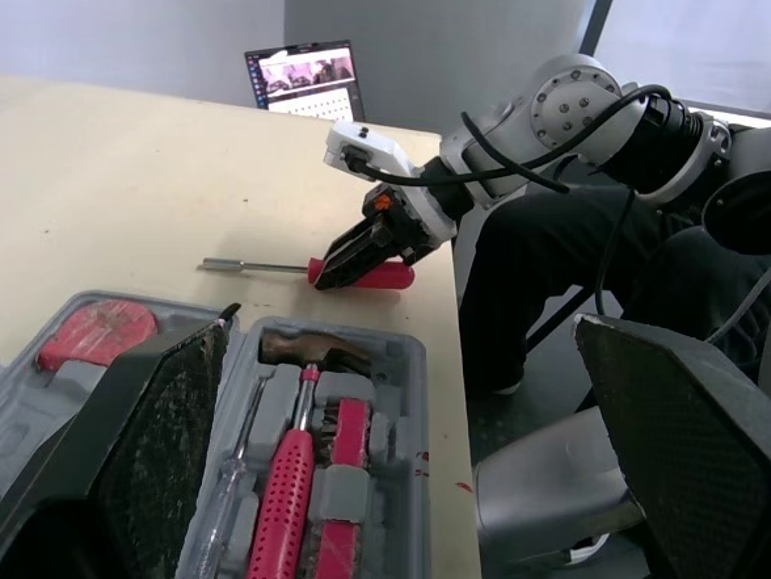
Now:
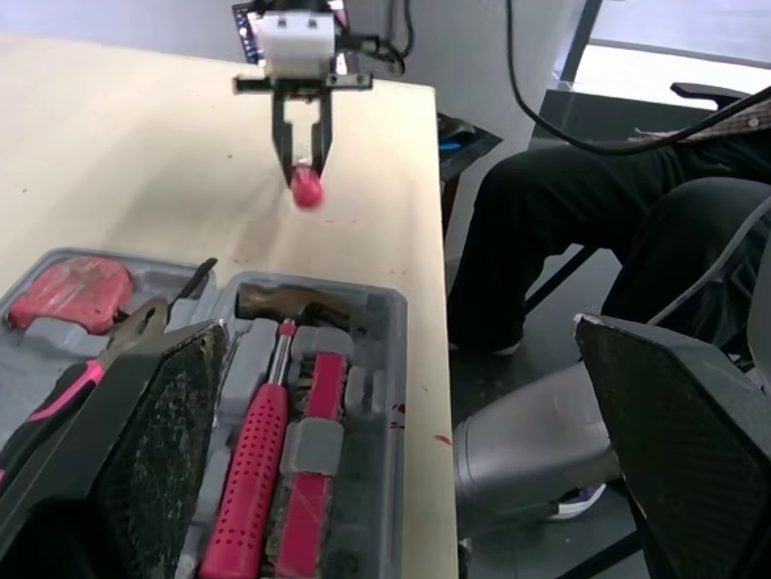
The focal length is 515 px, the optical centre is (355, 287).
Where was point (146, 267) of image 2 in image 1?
[171, 310]
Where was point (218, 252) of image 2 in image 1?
[240, 297]
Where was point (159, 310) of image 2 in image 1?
hidden
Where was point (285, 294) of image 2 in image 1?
[306, 339]
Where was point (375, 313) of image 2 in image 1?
[395, 359]
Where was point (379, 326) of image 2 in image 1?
[399, 372]
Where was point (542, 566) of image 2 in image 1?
out of view
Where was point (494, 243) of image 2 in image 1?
[497, 284]
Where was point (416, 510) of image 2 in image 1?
[441, 559]
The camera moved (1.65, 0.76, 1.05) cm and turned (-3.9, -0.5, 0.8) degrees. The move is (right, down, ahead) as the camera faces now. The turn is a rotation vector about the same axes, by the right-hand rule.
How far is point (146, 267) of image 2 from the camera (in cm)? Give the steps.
Same point in image 1: (171, 310)
Lens distortion: small
Without the rotation = (171, 310) rotated by (3.9, 0.5, -0.8) degrees = (176, 277)
Shift in x = 176 - 146 = 30 px
Pixels from centre = 176 - 355 = -179 px
Depth = (focal length * move right - pixels from centre * move ahead) / shift = (515 * 1.65 - (-179) * 1.05) / 30 = (849.75 - (-187.95)) / 30 = 1037.7 / 30 = 34.6 cm
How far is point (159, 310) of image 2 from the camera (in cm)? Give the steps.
Same point in image 1: hidden, so can't triangulate
Estimated depth ~ 30.9 cm
